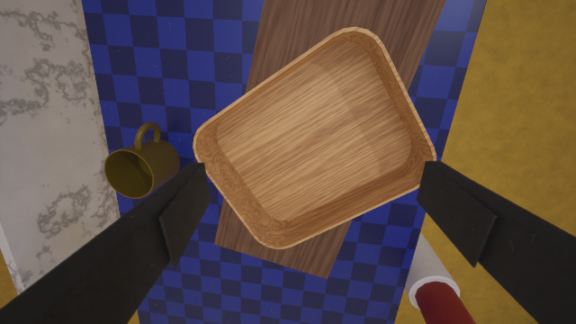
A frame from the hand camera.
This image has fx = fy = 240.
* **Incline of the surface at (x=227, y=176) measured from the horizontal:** 90 deg
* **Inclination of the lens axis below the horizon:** 70 deg
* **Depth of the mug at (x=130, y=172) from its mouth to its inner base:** 7.2 cm
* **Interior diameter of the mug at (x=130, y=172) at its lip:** 7.8 cm
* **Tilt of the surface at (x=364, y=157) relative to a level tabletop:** 0 deg
